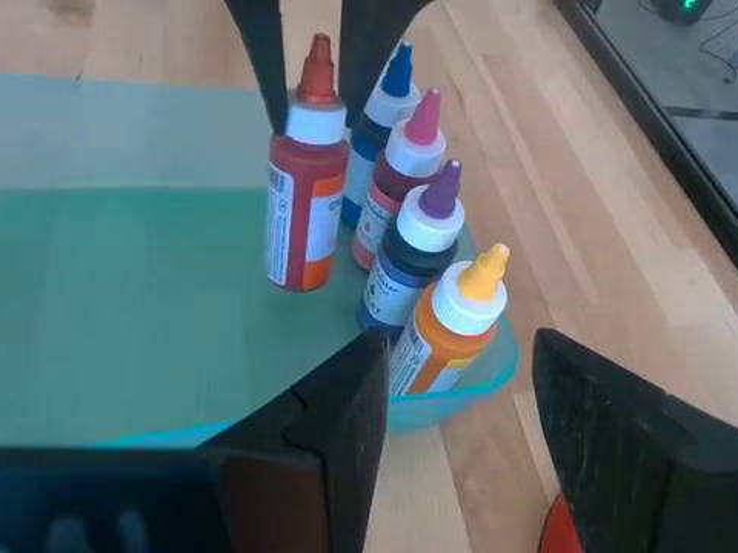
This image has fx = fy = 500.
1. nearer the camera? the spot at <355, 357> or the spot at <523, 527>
the spot at <355, 357>
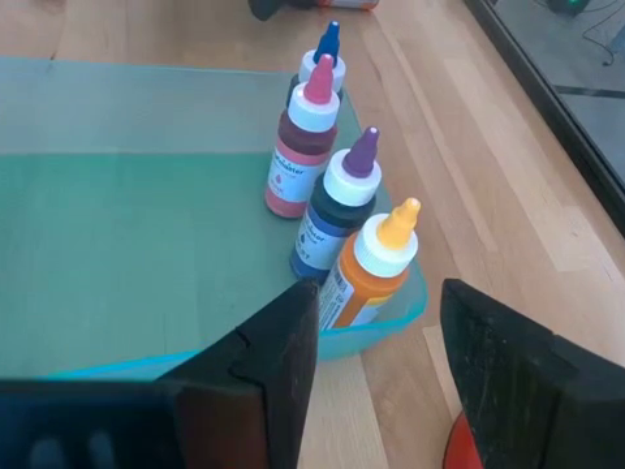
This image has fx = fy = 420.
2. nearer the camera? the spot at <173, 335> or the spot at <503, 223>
the spot at <173, 335>
